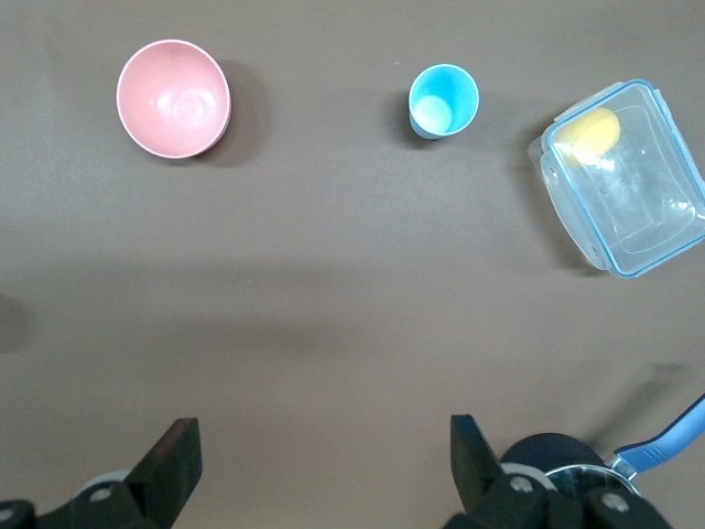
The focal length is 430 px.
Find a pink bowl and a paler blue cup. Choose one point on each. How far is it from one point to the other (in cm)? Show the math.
Pink bowl: at (172, 87), depth ≈ 53.4 cm
Paler blue cup: at (444, 94), depth ≈ 53.3 cm
Difference in the image plane ≈ 34.3 cm
Depth difference = 53.4 − 53.3 = 0.1 cm
Total distance = √(difference in the image plane² + depth difference²) = √(34.3² + 0.1²) = 34.3 cm
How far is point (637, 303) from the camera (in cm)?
57.4
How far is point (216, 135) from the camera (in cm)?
50.8
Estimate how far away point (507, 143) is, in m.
0.55
